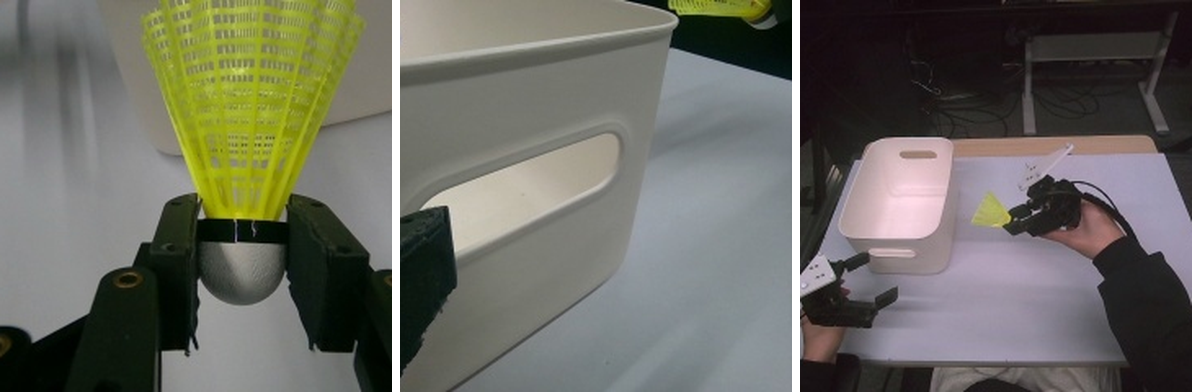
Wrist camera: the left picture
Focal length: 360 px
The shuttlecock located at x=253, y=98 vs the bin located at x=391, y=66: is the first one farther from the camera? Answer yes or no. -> no
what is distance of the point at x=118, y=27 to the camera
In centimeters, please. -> Around 18.1 centimeters.
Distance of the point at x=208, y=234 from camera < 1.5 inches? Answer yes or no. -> no
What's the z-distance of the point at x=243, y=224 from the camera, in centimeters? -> It's roughly 7.9 centimeters from the lens.
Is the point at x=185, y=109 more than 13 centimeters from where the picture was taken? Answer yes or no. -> no
